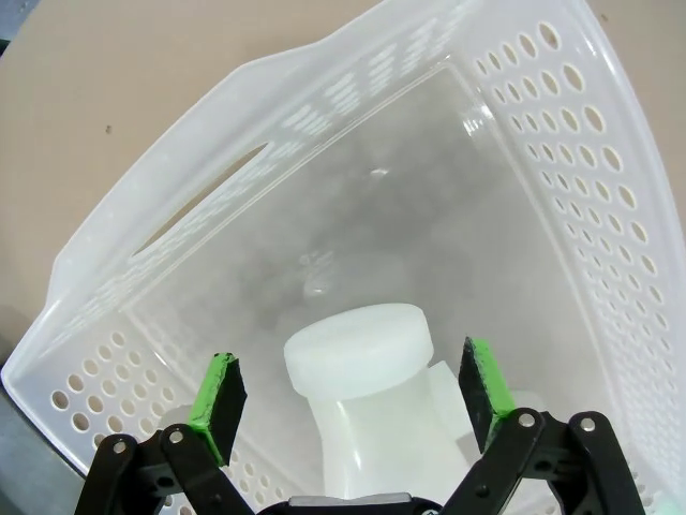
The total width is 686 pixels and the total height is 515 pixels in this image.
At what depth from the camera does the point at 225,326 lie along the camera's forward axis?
169 mm

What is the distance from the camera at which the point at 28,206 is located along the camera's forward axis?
153 millimetres

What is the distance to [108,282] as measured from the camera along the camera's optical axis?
0.107 m

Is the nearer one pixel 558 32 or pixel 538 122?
pixel 558 32

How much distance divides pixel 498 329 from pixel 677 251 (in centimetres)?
9.8

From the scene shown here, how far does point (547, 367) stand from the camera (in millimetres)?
175

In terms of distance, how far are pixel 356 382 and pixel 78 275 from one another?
0.091 m

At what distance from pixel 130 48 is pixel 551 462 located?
211 millimetres

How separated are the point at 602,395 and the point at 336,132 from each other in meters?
0.202

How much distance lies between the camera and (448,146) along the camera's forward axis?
0.467 ft

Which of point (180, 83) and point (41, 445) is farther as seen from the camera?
point (41, 445)

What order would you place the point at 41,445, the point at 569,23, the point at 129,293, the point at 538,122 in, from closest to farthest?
1. the point at 569,23
2. the point at 538,122
3. the point at 129,293
4. the point at 41,445

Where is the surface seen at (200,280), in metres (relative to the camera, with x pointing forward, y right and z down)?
(0.162, -0.062, 0.006)

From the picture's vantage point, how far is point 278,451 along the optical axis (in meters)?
0.194

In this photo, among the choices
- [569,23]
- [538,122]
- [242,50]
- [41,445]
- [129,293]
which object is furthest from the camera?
[41,445]

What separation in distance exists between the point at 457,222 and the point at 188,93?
12.1 cm

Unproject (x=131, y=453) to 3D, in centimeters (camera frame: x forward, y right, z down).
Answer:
(8.2, -5.5, 4.8)

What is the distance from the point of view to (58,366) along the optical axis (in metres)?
0.120

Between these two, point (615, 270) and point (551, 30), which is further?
point (615, 270)

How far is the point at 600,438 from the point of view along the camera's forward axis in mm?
75

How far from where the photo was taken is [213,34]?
5.12 inches

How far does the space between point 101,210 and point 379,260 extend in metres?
0.108

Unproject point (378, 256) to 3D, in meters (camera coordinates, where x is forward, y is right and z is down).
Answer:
(0.157, 0.014, -0.004)
